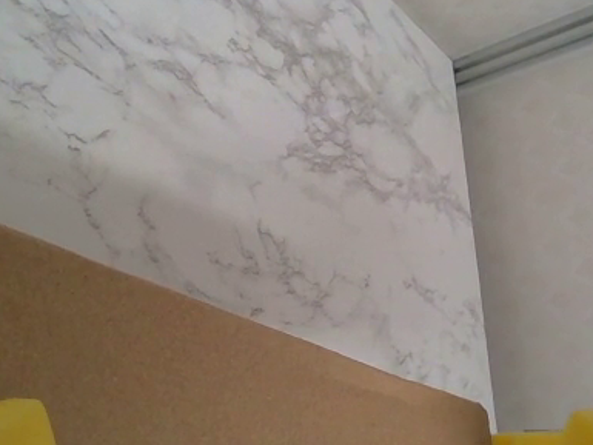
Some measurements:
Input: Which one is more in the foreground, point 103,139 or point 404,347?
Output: Point 103,139.
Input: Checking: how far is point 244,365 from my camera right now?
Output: Around 15.2 cm.
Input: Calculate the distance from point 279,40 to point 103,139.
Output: Around 21.3 cm.
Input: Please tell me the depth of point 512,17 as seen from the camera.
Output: Around 79.3 cm.
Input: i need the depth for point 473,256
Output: Around 74.5 cm.
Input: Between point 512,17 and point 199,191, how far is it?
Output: Around 59.1 cm.
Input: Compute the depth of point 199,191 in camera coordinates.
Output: Around 38.0 cm.
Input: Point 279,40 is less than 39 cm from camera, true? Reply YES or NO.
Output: NO.
